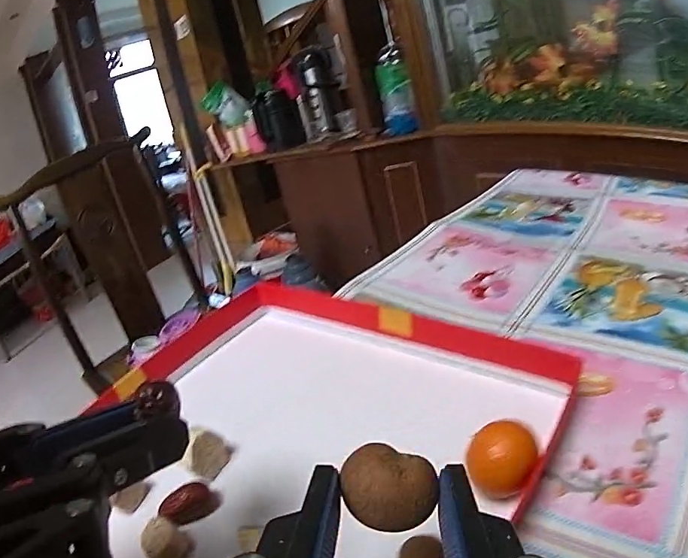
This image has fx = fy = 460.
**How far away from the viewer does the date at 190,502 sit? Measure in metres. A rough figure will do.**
The date at 190,502 sits about 0.20m away.

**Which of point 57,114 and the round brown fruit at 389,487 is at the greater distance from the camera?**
Point 57,114.

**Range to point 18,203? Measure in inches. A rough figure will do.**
That's 35in.

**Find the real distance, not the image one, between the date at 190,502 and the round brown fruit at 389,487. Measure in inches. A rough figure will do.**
About 6in, straight-line.

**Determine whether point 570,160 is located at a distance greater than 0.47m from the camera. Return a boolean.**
true

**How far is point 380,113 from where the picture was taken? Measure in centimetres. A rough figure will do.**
I'd estimate 153cm.

